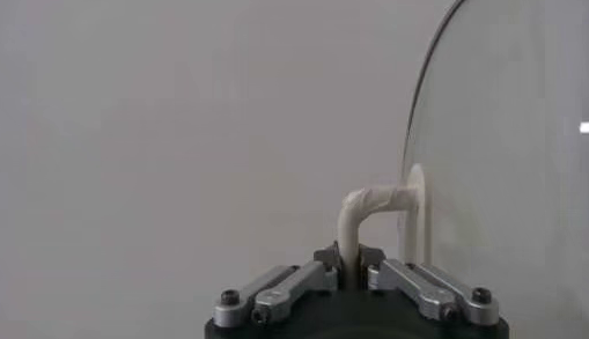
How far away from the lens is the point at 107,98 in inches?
23.67

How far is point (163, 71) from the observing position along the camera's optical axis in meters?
0.58

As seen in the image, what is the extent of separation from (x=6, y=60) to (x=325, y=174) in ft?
1.74

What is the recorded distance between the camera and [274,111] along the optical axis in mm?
551

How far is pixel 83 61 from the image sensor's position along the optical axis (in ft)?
1.98

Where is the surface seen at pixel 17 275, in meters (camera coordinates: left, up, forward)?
(0.449, -0.173, 0.655)

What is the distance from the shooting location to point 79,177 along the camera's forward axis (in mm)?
621

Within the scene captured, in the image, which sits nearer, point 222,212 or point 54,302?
point 222,212

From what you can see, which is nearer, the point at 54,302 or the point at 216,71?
the point at 216,71

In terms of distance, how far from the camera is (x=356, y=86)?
1.718ft

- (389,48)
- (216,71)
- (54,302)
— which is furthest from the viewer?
(54,302)

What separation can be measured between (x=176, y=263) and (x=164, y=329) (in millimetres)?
109

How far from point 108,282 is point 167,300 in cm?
10.3

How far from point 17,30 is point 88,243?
348 millimetres

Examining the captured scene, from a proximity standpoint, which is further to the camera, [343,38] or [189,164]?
[189,164]

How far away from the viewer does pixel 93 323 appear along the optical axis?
0.64 metres

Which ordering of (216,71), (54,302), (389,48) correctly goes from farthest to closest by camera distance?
(54,302) → (216,71) → (389,48)

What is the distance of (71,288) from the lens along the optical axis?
2.094 ft

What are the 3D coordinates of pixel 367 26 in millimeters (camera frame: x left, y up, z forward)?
(-101, 198, 516)

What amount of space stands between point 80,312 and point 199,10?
0.51 metres

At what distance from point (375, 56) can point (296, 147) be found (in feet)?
0.55

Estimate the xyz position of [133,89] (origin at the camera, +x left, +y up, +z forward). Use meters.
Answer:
(0.242, 0.121, 0.593)

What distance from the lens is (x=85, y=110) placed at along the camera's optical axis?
60.8 cm
